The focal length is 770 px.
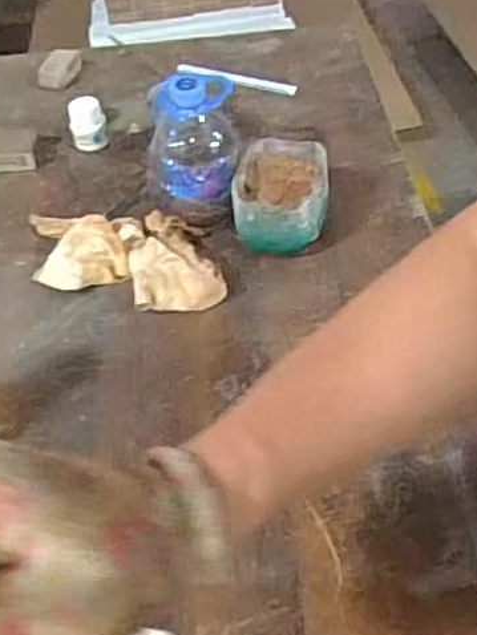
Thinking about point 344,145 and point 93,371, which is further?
point 344,145

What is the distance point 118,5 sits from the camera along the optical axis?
1.95 metres

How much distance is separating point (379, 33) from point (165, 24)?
0.68 meters

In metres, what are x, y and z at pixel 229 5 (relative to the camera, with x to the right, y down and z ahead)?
(-0.024, -0.810, 1.972)

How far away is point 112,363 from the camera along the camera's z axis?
643 mm

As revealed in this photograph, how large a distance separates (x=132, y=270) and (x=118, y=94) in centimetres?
36.4

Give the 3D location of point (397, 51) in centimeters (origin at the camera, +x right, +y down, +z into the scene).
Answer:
(43.7, -73.0, 206.6)

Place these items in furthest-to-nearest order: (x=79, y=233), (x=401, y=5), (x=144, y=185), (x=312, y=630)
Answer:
(x=401, y=5), (x=144, y=185), (x=79, y=233), (x=312, y=630)

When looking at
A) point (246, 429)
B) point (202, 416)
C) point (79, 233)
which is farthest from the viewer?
point (79, 233)

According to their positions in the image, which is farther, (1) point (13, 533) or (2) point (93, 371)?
(2) point (93, 371)

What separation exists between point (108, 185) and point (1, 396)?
0.28 meters

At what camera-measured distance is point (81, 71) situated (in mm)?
963

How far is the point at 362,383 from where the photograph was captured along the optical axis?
331mm

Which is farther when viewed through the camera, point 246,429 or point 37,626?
point 246,429

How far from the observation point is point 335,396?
325 millimetres

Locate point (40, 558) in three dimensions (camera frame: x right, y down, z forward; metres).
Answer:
(-0.061, 0.074, 0.243)

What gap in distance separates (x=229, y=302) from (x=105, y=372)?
0.401 feet

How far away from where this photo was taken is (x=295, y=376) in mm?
337

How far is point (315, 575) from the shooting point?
0.50 metres

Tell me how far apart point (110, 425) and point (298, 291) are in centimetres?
20.0

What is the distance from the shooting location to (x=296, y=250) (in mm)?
700

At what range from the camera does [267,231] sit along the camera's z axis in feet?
2.25

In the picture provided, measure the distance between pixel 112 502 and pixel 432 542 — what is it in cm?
31.5
